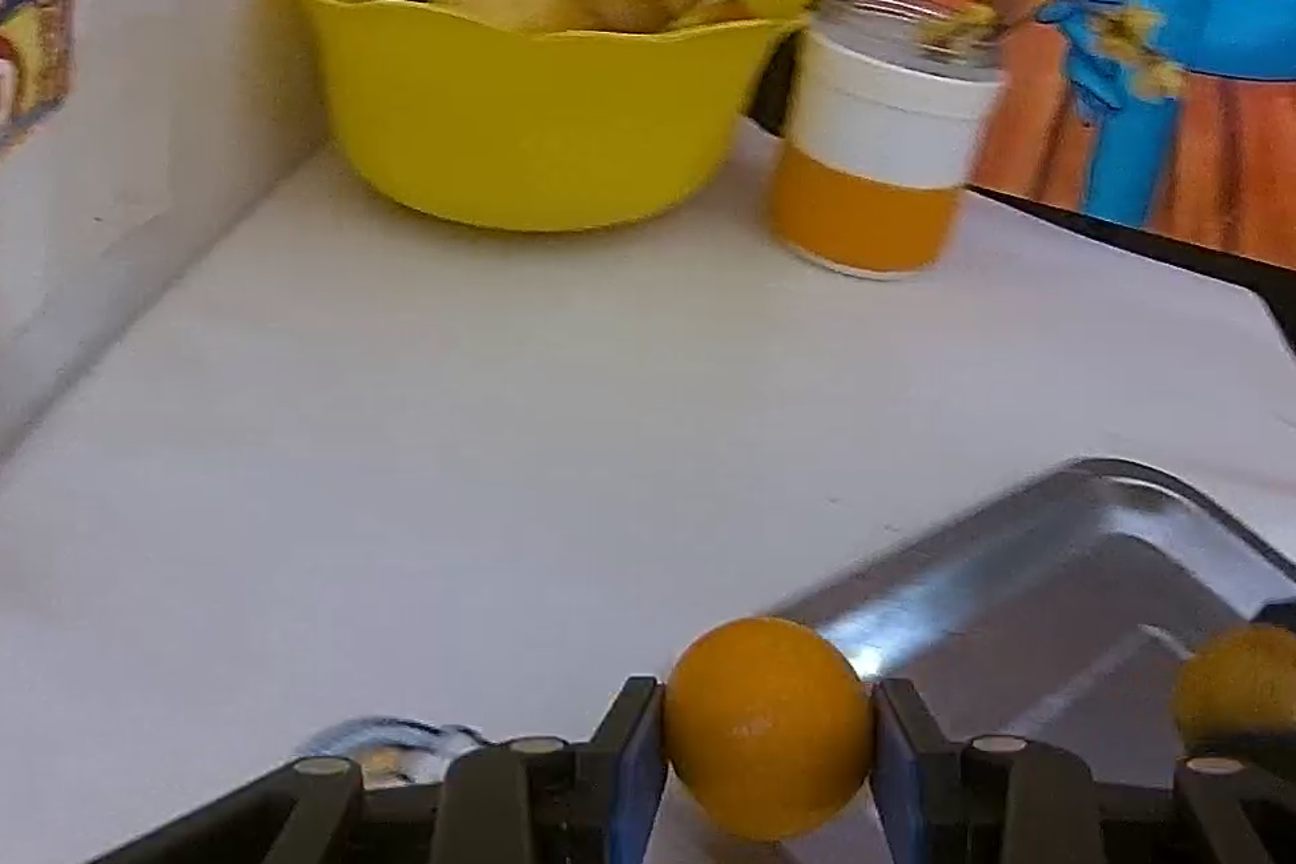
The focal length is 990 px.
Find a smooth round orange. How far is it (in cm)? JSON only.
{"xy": [761, 710], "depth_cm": 13.0}
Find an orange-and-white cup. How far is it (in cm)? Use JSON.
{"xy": [873, 169], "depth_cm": 36.6}
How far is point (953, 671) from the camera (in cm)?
23.7
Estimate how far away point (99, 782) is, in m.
0.158
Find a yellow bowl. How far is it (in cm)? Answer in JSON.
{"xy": [474, 121], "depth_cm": 30.8}
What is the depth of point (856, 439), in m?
0.308
